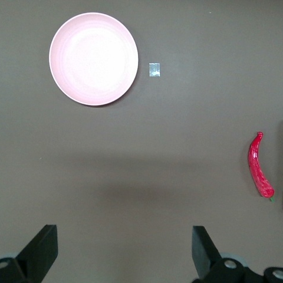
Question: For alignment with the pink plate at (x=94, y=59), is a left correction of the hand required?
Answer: Yes

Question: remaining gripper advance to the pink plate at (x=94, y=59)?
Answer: Around 0.375 m to go.

